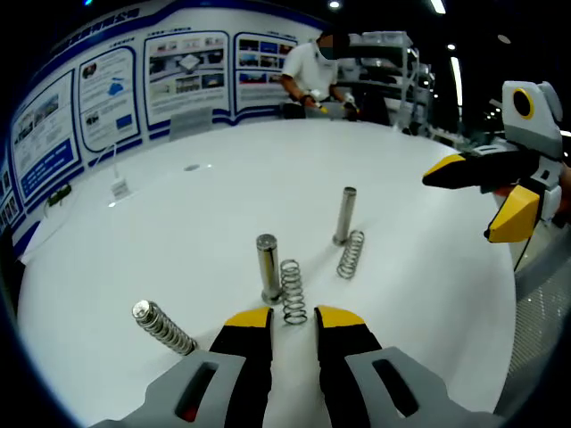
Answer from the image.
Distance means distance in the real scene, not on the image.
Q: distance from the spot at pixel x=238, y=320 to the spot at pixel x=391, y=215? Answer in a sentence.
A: The spot at pixel x=391, y=215 lies at a distance from the spot at pixel x=238, y=320 of about 22.0 centimetres.
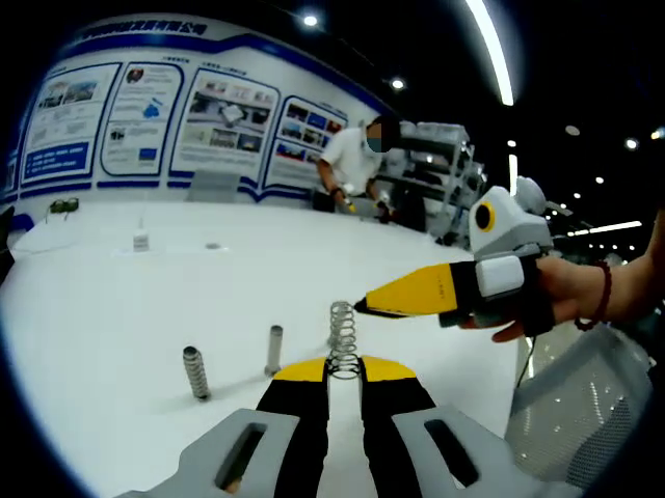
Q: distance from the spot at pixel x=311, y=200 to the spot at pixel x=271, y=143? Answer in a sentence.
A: The spot at pixel x=271, y=143 lies at a distance from the spot at pixel x=311, y=200 of about 91.6 centimetres.
